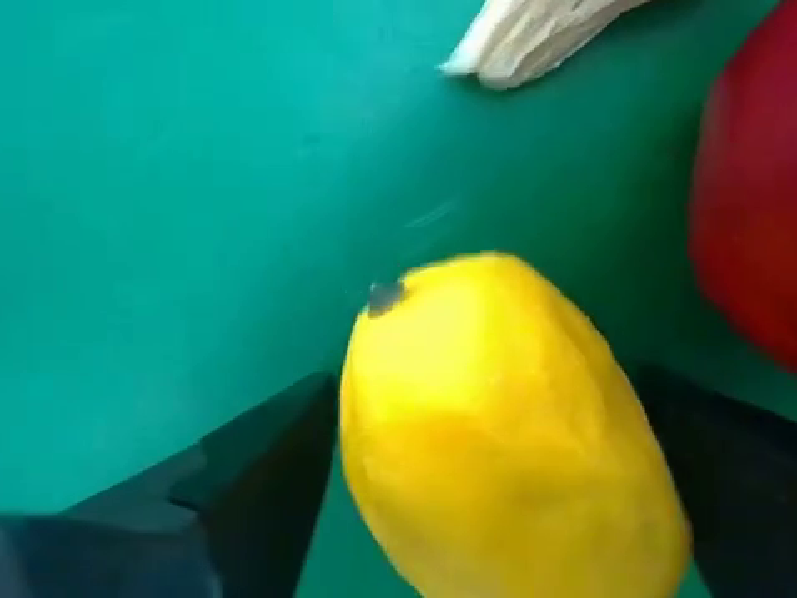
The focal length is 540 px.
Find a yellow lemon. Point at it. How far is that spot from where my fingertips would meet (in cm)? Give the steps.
Where the fingertips would meet: at (481, 400), depth ≈ 11.0 cm
Yellow lemon: at (511, 477), depth ≈ 7.8 cm
Forward = object depth - fingertip depth = 7.8 - 11.0 = -3.2 cm
Right of the fingertips ≈ 0.1 cm
Down from the fingertips ≈ 0.6 cm
Distance = √(forward² + right² + down²) = √((-3.2)² + 0.1² + 0.6²) = 3.3 cm
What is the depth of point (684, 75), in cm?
9.7
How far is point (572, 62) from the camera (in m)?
0.098
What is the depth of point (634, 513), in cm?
7.8
